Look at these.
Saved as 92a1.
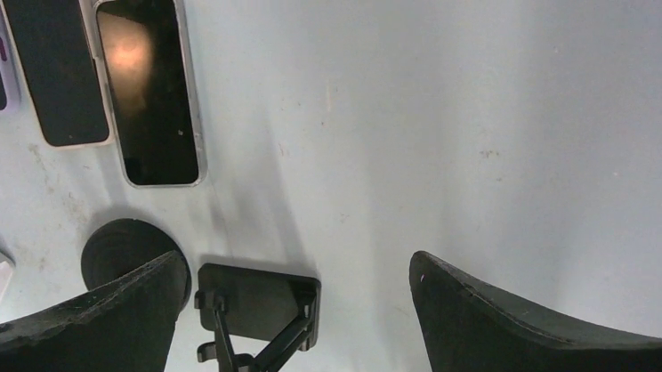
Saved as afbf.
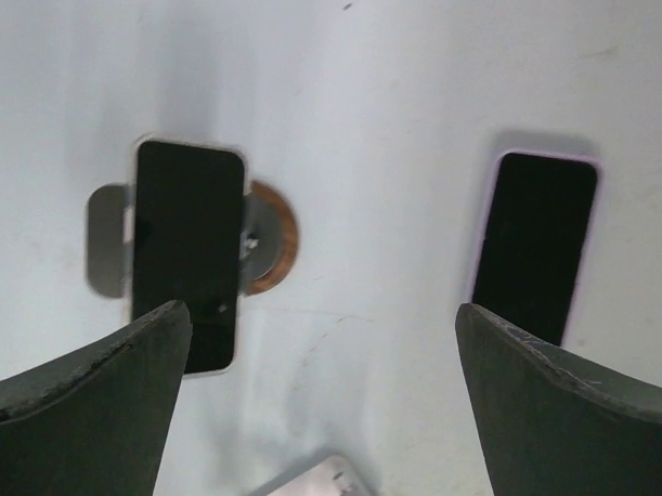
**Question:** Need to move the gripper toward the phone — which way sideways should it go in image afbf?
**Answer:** Right

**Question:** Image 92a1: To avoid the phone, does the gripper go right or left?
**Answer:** Right

